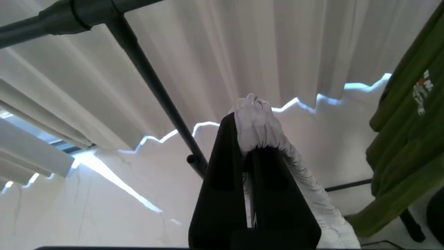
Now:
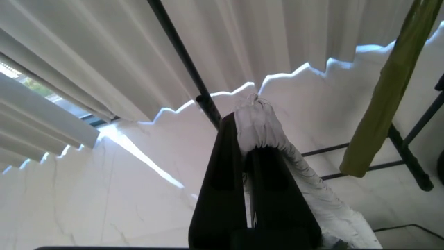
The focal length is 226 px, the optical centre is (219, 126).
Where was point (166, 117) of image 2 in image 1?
[149, 146]
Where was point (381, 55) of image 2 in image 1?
[367, 93]
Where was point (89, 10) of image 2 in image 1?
[70, 39]
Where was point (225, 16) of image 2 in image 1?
[216, 51]
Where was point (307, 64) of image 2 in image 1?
[296, 100]
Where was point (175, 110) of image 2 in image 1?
[159, 139]
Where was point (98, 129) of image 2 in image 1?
[73, 156]
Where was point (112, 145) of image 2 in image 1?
[88, 173]
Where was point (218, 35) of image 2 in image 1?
[208, 69]
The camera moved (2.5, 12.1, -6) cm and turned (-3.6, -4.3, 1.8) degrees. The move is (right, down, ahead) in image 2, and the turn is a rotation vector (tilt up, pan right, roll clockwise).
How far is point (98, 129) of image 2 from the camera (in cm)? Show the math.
Match in image 1: (73, 156)
Lens distortion: small
Corrected for the turn = (73, 156) rotated by (3.6, 4.3, -1.8) degrees = (98, 145)
Disparity in y = 145 - 129 = 16 px
Pixels from centre = 145 - 126 = 19 px
Depth = (focal length * move down - pixels from centre * move ahead) / disparity = (226 * 12.1 - 19 * (-6)) / 16 = (2734.6 - (-114)) / 16 = 2848.6 / 16 = 178.0 cm
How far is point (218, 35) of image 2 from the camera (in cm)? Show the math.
Match in image 1: (208, 69)
Lens distortion: small
Corrected for the turn = (208, 69) rotated by (3.6, 4.3, -1.8) degrees = (223, 54)
Disparity in y = 54 - 35 = 19 px
Pixels from centre = 54 - 126 = -72 px
Depth = (focal length * move down - pixels from centre * move ahead) / disparity = (226 * 12.1 - (-72) * (-6)) / 19 = (2734.6 - 432) / 19 = 2302.6 / 19 = 121.2 cm
